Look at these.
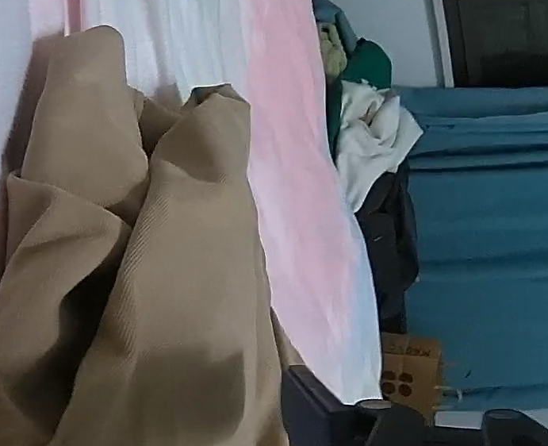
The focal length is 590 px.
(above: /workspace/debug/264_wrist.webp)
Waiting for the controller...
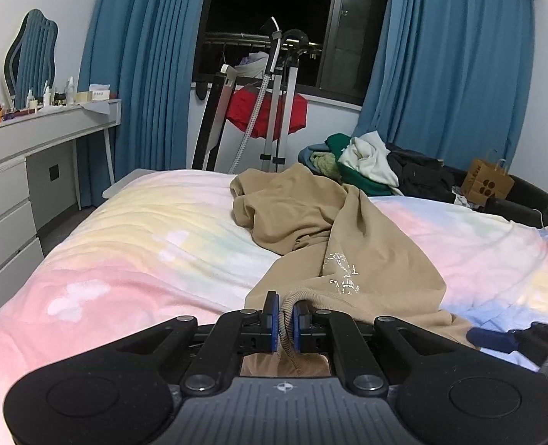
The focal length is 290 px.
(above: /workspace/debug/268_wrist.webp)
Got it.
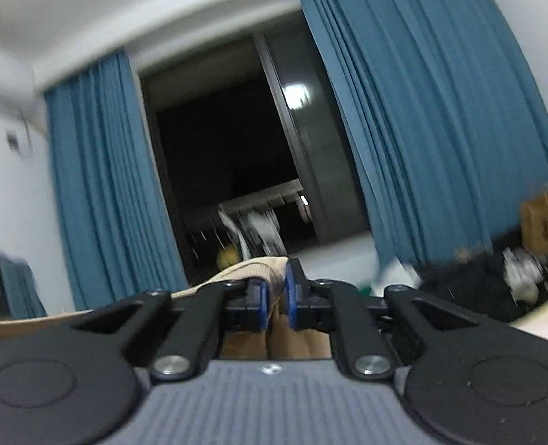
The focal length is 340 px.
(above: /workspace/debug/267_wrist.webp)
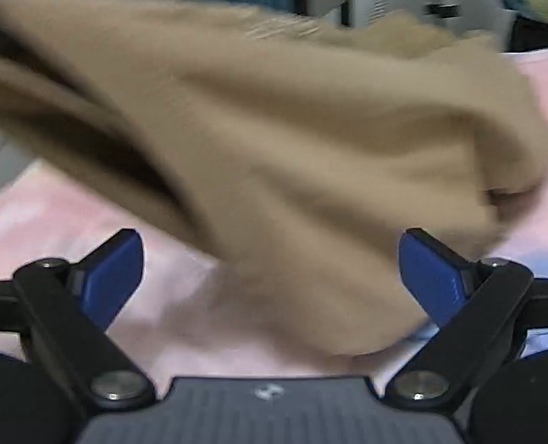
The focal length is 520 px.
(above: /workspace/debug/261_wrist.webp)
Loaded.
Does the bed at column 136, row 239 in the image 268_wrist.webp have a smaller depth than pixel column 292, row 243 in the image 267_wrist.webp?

yes

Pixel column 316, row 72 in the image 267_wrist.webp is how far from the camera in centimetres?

195 centimetres

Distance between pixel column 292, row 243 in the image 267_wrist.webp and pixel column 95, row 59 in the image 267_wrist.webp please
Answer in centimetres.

172 centimetres

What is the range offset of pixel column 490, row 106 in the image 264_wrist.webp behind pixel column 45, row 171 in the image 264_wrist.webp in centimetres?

156 centimetres

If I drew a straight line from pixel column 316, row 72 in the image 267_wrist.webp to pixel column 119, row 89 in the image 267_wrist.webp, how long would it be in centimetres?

127 centimetres

